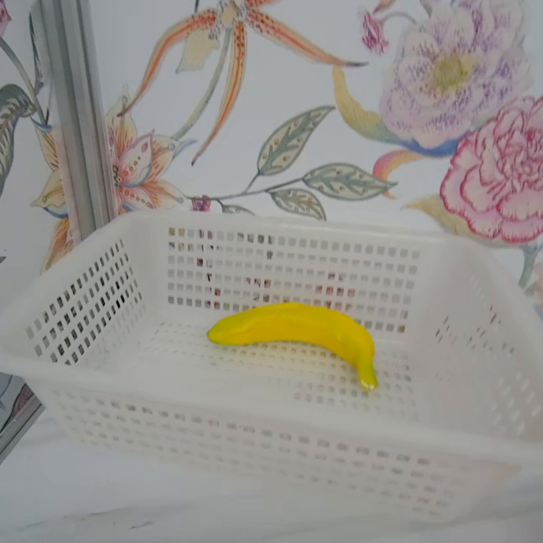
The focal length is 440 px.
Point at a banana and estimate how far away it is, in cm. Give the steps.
Position in the image: (327, 329)
Opposite edges: (234, 314), (373, 357)
Apparent span = sqrt((373 - 234)^2 + (357 - 314)^2) = 145 px
Actual span ≈ 13.2 cm
Distance = focal length * actual span / apparent span = 440 * 13.2 / 145 = 40.1 cm
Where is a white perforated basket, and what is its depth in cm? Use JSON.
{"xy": [470, 410], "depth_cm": 30.4}
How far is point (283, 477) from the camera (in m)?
0.29
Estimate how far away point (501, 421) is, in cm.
26.7
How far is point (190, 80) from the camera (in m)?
0.44
